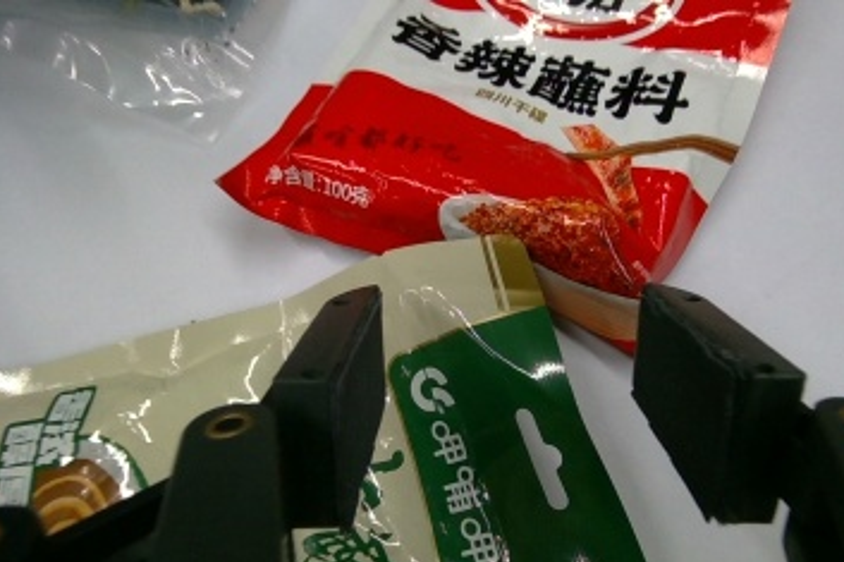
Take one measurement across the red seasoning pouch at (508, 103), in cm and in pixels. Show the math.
True span: about 13.3 cm
Endpoints: (360, 50), (720, 179)
Apparent span = sqrt((720 - 360)^2 + (179 - 50)^2) = 382 px
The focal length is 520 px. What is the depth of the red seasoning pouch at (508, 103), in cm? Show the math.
Depth = focal length * true span / apparent span = 520 * 13.3 / 382 = 18.1 cm
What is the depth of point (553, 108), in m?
0.183
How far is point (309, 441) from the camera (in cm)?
6.9
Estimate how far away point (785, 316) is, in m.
0.158
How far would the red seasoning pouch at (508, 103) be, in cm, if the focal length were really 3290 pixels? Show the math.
Depth = focal length * true span / apparent span = 3290 * 13.3 / 382 = 114.5 cm
